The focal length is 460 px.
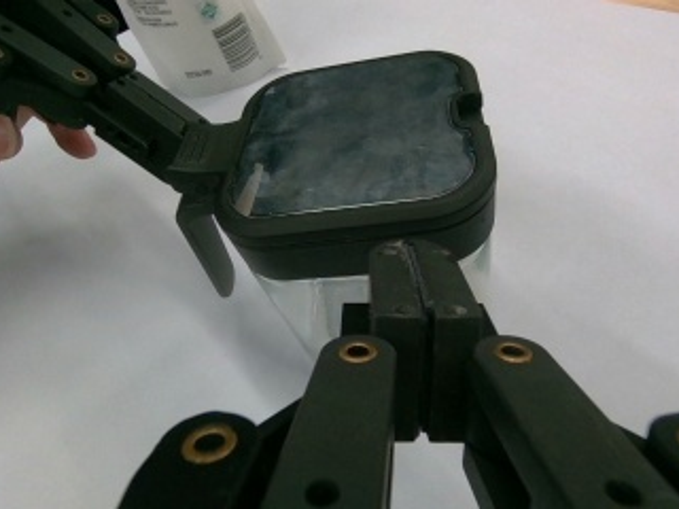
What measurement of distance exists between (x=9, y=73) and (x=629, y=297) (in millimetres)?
228

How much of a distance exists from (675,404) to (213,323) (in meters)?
0.180

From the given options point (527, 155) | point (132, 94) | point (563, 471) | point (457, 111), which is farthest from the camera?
point (527, 155)

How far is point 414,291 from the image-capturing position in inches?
3.20

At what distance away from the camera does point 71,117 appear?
16.4 centimetres

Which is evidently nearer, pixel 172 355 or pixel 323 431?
pixel 323 431

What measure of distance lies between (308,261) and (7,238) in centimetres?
26.1

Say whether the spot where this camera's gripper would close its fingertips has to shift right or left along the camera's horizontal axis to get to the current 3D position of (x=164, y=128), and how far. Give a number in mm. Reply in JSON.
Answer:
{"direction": "left", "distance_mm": 75}

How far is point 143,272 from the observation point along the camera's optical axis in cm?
24.3

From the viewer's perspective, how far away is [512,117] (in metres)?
0.248

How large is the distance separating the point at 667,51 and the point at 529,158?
118mm

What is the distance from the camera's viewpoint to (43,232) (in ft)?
0.937

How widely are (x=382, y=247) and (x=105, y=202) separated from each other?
247mm

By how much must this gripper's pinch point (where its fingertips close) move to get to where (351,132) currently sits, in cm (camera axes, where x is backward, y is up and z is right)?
(-0.4, 3.7, -1.3)

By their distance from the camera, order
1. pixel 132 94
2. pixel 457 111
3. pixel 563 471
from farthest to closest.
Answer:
pixel 132 94
pixel 457 111
pixel 563 471

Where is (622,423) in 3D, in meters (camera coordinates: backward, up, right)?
(-0.143, -0.055, 0.092)

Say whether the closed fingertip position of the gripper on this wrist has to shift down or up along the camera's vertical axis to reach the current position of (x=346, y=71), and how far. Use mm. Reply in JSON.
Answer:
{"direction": "up", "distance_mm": 63}

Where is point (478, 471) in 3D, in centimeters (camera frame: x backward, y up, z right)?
(-6.9, -3.3, 2.1)

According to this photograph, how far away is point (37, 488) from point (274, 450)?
6.81 inches

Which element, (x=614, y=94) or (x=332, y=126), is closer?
(x=332, y=126)

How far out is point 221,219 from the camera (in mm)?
127

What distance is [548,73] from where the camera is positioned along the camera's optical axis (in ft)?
0.868

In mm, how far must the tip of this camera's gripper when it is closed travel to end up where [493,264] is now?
95

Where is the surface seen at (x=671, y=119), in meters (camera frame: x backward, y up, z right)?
(-0.218, 0.067, 0.166)

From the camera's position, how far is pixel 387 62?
0.140 metres

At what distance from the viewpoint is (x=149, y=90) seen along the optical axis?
6.63 inches

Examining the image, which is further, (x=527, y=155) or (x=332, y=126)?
(x=527, y=155)
